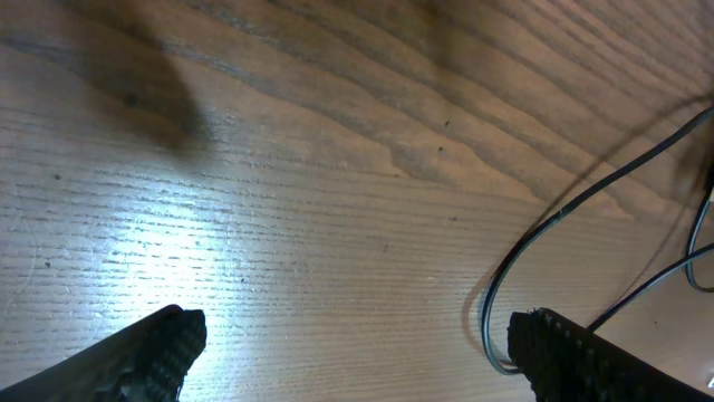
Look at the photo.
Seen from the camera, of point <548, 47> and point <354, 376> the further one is point <354, 376>.
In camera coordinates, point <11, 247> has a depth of 11.2 centimeters.
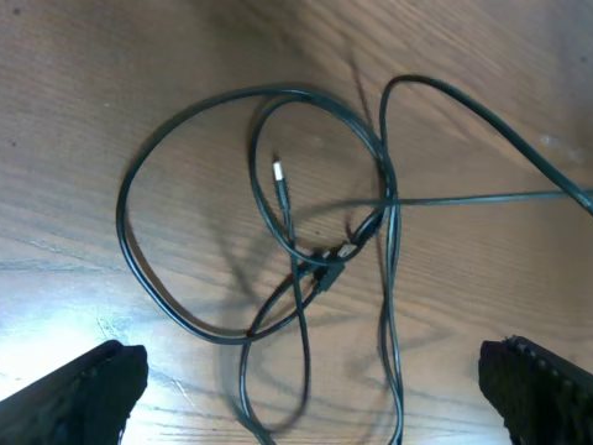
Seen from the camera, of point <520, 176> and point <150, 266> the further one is point <520, 176>.
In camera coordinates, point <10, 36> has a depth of 23.0 centimeters.
